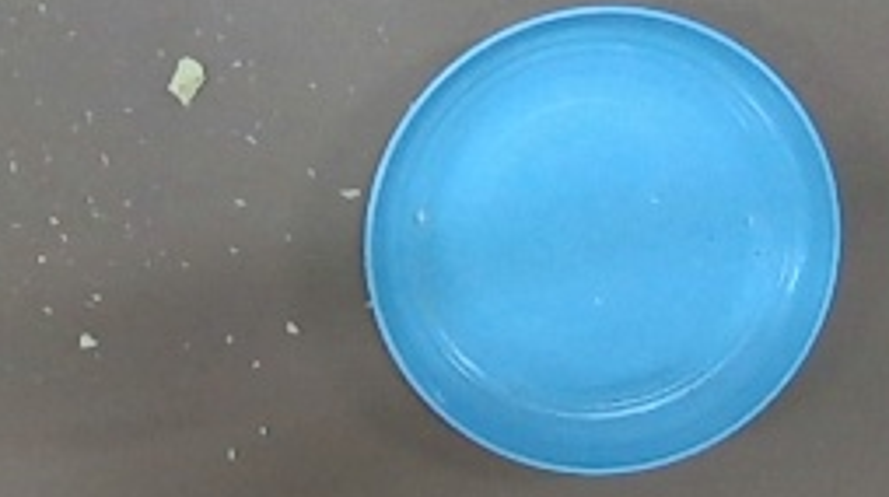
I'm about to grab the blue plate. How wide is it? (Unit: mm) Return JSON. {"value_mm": 199}
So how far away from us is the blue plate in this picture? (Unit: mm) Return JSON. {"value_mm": 581}
